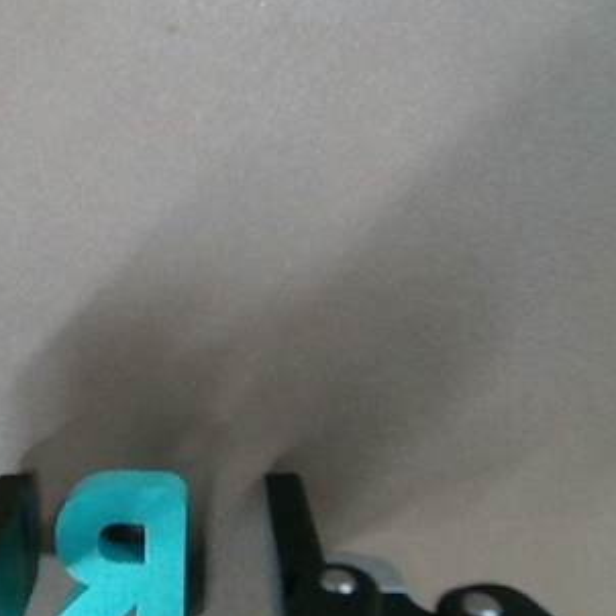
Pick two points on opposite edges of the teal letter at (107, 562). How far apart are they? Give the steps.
Real size: about 2.4 cm
Endpoints: (61, 561), (183, 564)
Apparent size = sqrt((183 - 61)^2 + (564 - 561)^2) = 122 px
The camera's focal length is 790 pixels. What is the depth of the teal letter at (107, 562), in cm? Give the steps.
Depth = focal length * real size / apparent size = 790 * 2.4 / 122 = 15.5 cm
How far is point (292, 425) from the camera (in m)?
0.15
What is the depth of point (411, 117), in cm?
14.7
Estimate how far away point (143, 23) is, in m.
0.15
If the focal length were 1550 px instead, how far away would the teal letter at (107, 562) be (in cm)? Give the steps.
Depth = focal length * real size / apparent size = 1550 * 2.4 / 122 = 30.5 cm
